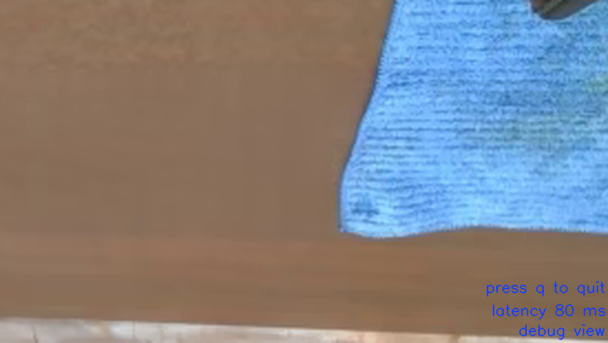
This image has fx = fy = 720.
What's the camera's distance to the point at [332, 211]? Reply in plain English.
46.5 cm, roughly.
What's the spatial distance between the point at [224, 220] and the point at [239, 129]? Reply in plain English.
Roughly 9.3 cm in a straight line.
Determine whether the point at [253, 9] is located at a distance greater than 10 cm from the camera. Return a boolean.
True
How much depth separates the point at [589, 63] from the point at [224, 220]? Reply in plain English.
Roughly 11.0 cm.
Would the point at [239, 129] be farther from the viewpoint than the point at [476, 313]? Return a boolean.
False
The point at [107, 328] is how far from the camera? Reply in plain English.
Close to 60.6 cm.
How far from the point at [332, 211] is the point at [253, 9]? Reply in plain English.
Approximately 17.3 cm.
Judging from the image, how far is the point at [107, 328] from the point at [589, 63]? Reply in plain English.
Estimated: 43.3 cm.
